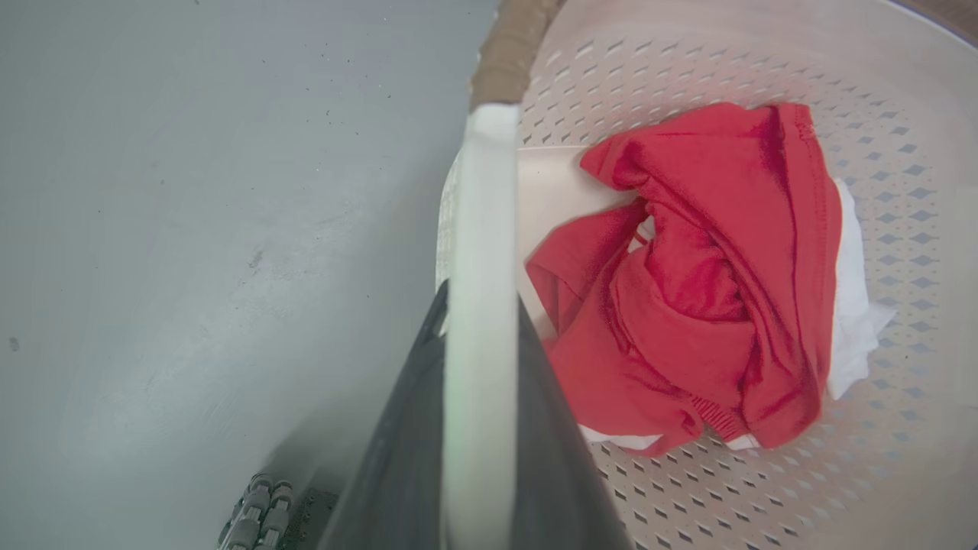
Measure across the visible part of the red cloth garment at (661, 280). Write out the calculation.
Real size ~ 17.7 cm
Edges: (536, 288), (833, 270)
Size in the image = sqrt((833 - 536)**2 + (288 - 270)**2) = 298 px
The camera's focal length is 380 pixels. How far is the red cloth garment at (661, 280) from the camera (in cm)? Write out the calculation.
Distance = focal length * real size / size in the image = 380 * 17.7 / 298 = 22.6 cm
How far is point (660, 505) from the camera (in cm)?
21.8
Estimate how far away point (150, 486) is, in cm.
24.2
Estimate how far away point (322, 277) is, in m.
0.26
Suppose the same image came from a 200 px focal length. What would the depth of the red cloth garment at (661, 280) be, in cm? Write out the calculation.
Distance = focal length * real size / size in the image = 200 * 17.7 / 298 = 11.9 cm
